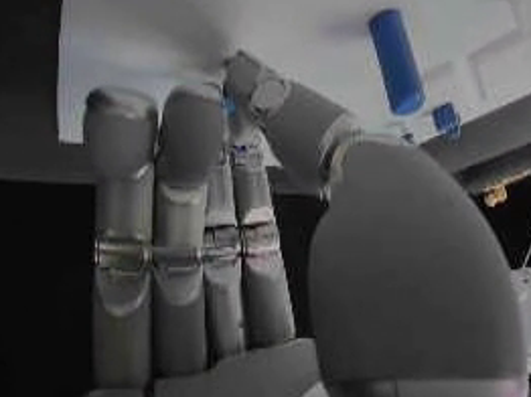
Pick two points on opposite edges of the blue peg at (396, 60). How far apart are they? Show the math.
Real size ~ 4.1 cm
Opposite edges: (383, 11), (411, 113)
Apparent size = sqrt((411 - 383)**2 + (113 - 11)**2) = 106 px
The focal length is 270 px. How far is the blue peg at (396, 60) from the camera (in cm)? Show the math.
Distance = focal length * real size / apparent size = 270 * 4.1 / 106 = 10.4 cm
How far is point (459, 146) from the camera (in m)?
0.431
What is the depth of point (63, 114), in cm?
13.1
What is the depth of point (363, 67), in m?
0.170
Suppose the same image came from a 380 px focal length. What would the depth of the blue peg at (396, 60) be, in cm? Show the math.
Distance = focal length * real size / apparent size = 380 * 4.1 / 106 = 14.7 cm
